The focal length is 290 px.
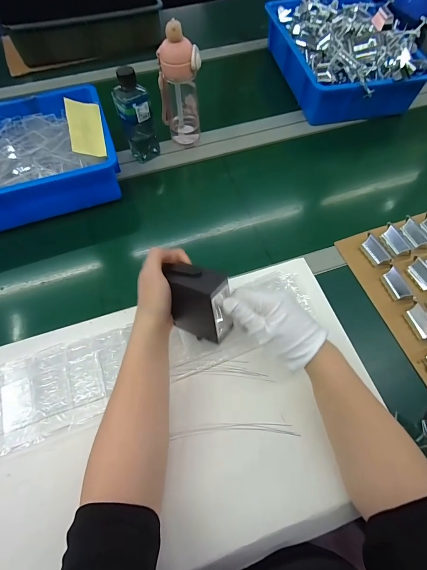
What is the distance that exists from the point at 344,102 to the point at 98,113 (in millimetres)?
533

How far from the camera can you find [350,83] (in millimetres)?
629

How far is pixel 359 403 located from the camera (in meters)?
0.347

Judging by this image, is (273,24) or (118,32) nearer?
(273,24)

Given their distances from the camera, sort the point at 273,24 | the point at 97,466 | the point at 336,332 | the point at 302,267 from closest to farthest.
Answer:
the point at 97,466
the point at 336,332
the point at 302,267
the point at 273,24

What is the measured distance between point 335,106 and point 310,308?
1.641 feet

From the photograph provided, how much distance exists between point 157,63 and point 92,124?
175 mm

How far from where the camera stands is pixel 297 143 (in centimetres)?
77.5

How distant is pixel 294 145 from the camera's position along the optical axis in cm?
78.2

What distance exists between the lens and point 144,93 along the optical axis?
547 mm

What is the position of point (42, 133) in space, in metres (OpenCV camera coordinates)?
(-0.353, -0.311, 0.599)

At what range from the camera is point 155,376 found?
13.93 inches

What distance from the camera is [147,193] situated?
0.743 meters

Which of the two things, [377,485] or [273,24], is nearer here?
[377,485]

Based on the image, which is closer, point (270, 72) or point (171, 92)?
point (171, 92)

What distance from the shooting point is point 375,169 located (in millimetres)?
1063

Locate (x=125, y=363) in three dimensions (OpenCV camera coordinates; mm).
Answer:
(-104, 93, 344)

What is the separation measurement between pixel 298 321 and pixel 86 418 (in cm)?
31.0

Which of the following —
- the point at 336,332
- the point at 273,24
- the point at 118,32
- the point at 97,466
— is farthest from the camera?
the point at 118,32

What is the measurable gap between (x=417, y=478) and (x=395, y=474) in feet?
0.073

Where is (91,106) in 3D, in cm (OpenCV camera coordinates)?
(-24.4, -35.7, 58.2)

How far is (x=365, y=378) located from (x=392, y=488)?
0.442 ft

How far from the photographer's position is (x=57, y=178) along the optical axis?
49.2 centimetres
